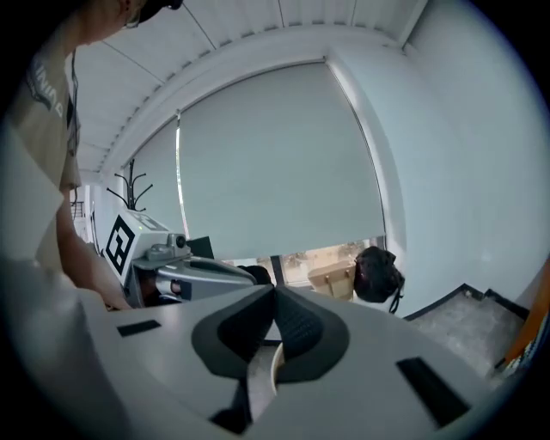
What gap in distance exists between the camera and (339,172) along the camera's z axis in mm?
815

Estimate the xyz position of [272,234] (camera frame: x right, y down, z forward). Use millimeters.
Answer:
(-30, 102, 922)

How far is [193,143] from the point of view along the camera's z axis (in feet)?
3.25

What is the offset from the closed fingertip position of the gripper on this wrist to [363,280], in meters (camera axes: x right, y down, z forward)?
(0.514, 0.305, 0.534)

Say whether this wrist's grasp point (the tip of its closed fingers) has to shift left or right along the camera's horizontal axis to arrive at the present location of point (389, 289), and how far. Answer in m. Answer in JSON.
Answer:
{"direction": "right", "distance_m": 0.644}

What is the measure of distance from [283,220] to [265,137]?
63.8 centimetres

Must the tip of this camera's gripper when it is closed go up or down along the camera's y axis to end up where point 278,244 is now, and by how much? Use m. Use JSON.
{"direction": "down", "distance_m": 0.124}

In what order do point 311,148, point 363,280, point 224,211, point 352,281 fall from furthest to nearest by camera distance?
point 224,211 → point 311,148 → point 352,281 → point 363,280

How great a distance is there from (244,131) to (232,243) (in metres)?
0.91

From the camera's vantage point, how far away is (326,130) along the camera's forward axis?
2.632 feet

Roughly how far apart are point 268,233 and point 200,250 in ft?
1.53

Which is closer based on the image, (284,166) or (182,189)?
(284,166)

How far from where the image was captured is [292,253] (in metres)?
0.91

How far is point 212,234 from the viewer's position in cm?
101.2

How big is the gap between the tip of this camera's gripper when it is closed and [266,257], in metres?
0.87

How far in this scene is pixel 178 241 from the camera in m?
0.16

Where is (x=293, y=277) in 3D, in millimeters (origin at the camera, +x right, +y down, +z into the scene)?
(141, 490, 1050)

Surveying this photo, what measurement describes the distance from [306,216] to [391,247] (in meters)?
0.68

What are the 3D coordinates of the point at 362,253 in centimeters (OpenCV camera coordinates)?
(55.5, 21.6, 74.2)

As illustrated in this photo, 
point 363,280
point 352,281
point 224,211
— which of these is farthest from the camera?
point 224,211

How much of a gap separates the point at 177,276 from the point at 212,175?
1.06 m

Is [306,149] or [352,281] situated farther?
[306,149]

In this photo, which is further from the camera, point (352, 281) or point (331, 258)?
point (331, 258)

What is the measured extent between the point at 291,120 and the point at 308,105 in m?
0.20

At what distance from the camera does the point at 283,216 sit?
35.41 inches

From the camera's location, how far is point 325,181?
83.6cm

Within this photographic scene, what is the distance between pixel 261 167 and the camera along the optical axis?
2.952 ft
